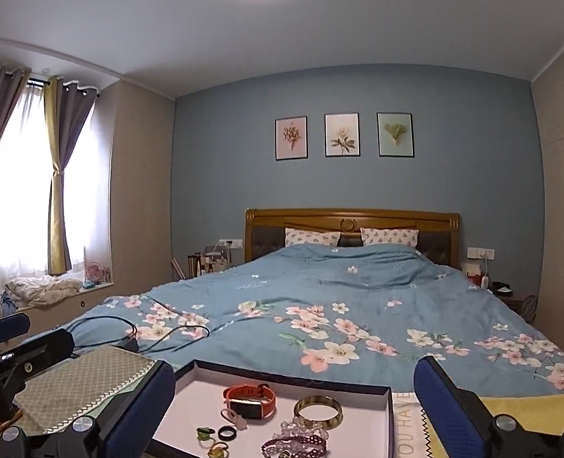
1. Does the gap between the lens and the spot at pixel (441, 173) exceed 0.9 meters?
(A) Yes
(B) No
(A) Yes
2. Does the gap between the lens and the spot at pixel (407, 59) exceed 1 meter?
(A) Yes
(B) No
(A) Yes
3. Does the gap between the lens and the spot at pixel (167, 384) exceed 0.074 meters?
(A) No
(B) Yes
(B) Yes
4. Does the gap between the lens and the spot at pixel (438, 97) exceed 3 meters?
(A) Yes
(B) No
(B) No
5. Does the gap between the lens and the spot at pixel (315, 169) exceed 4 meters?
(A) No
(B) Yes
(A) No
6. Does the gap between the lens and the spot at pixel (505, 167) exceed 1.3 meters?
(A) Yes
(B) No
(A) Yes
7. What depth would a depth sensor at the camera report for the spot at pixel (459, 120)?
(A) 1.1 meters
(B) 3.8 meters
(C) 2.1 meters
(C) 2.1 meters
